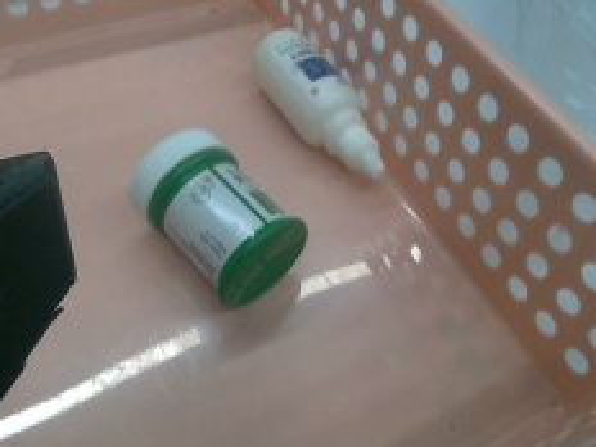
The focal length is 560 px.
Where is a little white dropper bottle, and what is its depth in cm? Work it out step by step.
Pixel: (317, 98)
Edges: (298, 130), (348, 82)
Size in pixels = sqrt((348 - 298)**2 + (130 - 82)**2) = 69 px
True size ~ 3.0 cm
Depth = focal length * true size / size in pixels = 560 * 3.0 / 69 = 24.3 cm
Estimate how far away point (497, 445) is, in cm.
18.6
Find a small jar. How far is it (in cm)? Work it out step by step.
Pixel: (196, 196)
Edges: (152, 150), (281, 279)
Size in pixels = sqrt((281 - 152)**2 + (279 - 150)**2) = 182 px
True size ~ 6.5 cm
Depth = focal length * true size / size in pixels = 560 * 6.5 / 182 = 20.0 cm
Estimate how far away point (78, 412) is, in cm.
17.9
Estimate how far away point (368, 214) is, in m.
0.23
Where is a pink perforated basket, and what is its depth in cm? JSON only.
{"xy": [453, 366], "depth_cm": 20.1}
